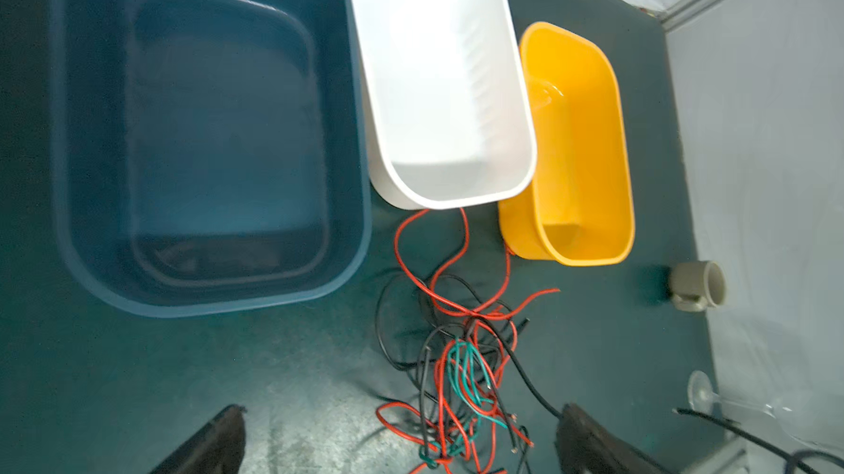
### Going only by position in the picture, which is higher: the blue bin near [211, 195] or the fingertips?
In the picture, the blue bin near [211, 195] appears higher than the fingertips.

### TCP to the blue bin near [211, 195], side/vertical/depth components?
It needs 5.4 in left, 0.5 in up and 6.6 in forward.

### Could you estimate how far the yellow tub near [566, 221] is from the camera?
That's 16.4 in.

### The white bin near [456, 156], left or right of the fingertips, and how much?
About 2.7 in right.

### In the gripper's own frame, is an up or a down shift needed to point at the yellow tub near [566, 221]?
For pointing at the yellow tub near [566, 221], the required vertical shift in the tool frame is down.

